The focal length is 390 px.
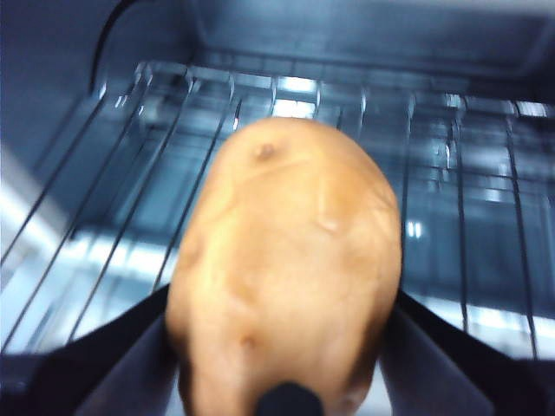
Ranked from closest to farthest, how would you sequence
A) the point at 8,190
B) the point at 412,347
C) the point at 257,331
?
the point at 257,331 < the point at 412,347 < the point at 8,190

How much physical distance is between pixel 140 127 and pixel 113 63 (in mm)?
45

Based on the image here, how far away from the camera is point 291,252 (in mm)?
80

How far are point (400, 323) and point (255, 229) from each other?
50 millimetres

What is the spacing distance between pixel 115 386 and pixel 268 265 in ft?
0.13

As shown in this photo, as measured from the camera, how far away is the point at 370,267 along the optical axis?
86 mm

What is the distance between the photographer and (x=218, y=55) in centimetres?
32.2

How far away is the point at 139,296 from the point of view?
0.697 ft

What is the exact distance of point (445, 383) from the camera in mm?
83

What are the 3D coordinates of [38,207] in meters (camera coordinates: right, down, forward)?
(-0.116, 0.000, 0.185)

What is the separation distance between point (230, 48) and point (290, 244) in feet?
0.92

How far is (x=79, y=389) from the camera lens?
66mm

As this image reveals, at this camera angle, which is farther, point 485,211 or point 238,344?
point 485,211

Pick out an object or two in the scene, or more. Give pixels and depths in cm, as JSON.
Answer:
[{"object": "rack", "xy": [451, 165], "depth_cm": 25.4}, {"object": "potato", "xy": [286, 269], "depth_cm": 7.9}]

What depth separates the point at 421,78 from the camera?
0.29 m

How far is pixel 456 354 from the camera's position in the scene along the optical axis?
0.08 metres

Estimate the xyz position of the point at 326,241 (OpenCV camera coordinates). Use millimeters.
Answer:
(9, 7, 82)

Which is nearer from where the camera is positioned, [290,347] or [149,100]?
[290,347]
